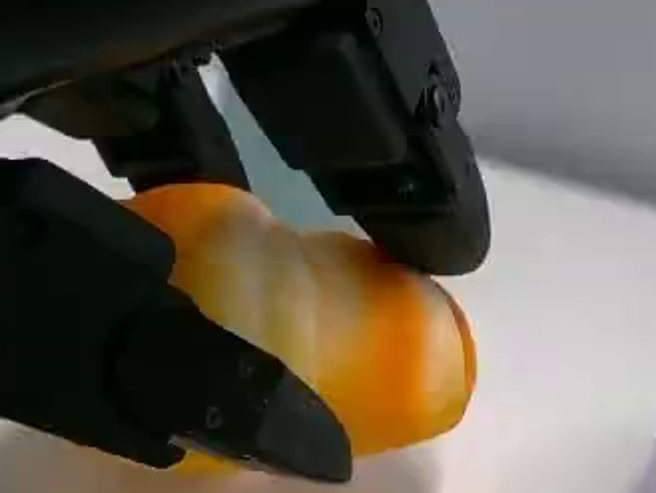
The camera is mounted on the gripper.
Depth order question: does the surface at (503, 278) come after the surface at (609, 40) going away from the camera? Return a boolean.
False
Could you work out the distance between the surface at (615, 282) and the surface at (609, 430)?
The surface at (609, 430) lies at a distance from the surface at (615, 282) of about 3.8 inches.
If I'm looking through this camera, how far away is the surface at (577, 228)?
The surface at (577, 228) has a depth from the camera of 14.5 inches.
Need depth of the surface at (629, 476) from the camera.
The surface at (629, 476) appears at a camera distance of 9.1 inches.
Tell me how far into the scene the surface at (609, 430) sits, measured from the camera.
The depth of the surface at (609, 430) is 9.7 inches.
